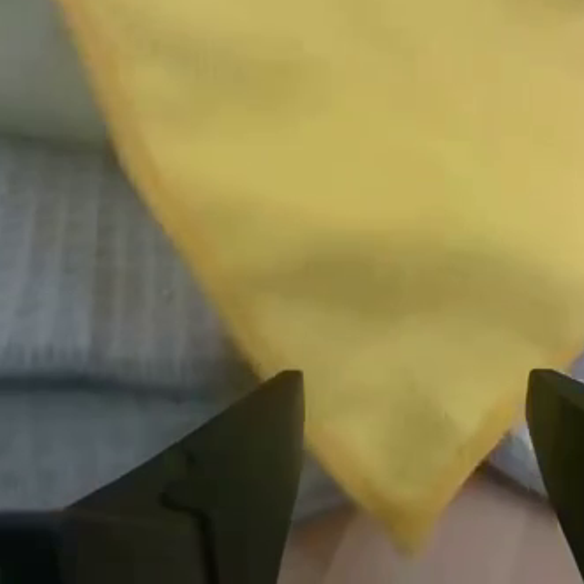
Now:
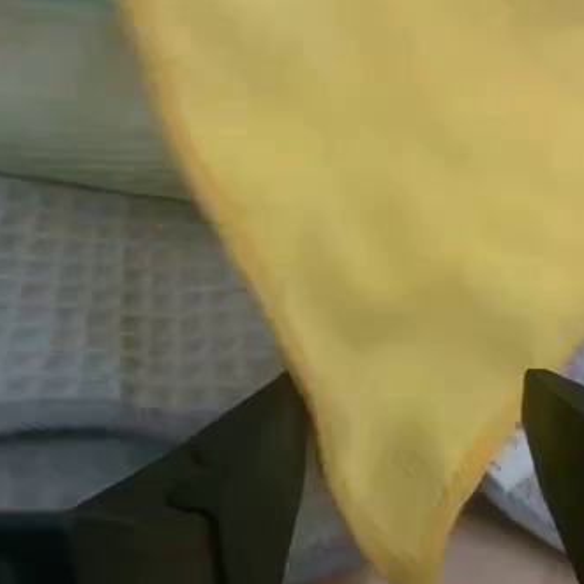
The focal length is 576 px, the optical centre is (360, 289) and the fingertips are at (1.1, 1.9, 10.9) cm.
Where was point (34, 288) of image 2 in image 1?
[5, 244]
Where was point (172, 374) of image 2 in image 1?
[143, 324]
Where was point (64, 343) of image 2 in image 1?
[35, 296]
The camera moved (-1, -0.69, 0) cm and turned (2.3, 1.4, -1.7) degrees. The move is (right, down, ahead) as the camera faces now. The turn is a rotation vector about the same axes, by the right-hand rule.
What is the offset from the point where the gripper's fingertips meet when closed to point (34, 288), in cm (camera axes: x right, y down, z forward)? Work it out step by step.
Same point in image 1: (5, 244)
Lens distortion: small
Corrected for the turn = (5, 244) rotated by (-2.3, -1.4, 1.7) degrees = (-13, 256)
Parallax in x = -13 - 34 = -47 px
Pixels from centre = -13 - 360 = -373 px
Depth = (focal length * move right - pixels from centre * move ahead) / parallax = (576 * (-1) - (-373) * 0) / (-47) = (-576 - 0) / (-47) = -576 / (-47) = 12.3 cm
Right of the camera = (x - centre x) * depth / focal length = (34 - 360) * 12.3 / 576 = -7.0 cm
Down from the camera = (y - centre y) * depth / focal length = (288 - 289) * 12.3 / 576 = 0.0 cm
From the fingertips = (right, down, depth) - fingertips = (-7.0, 0.0, 12.3) - (1.1, 1.9, 10.9) = (-8.1, -1.9, 1.4) cm
Between the fingers? no
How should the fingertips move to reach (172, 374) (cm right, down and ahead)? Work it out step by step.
Same point in image 1: (143, 324)
Lens distortion: small
Corrected for the turn = (143, 324) rotated by (-2.3, -1.4, 1.7) degrees = (125, 341)
Parallax in x = 125 - 172 = -47 px
Pixels from centre = 125 - 360 = -235 px
Depth = (focal length * move right - pixels from centre * move ahead) / parallax = (576 * (-1) - (-235) * 0) / (-47) = (-576 - 0) / (-47) = -576 / (-47) = 12.3 cm
Right of the camera = (x - centre x) * depth / focal length = (172 - 360) * 12.3 / 576 = -4.0 cm
Down from the camera = (y - centre y) * depth / focal length = (374 - 289) * 12.3 / 576 = 1.8 cm
From the fingertips = (right, down, depth) - fingertips = (-4.0, 1.8, 12.3) - (1.1, 1.9, 10.9) = (-5.1, -0.1, 1.4) cm
Between the fingers? no
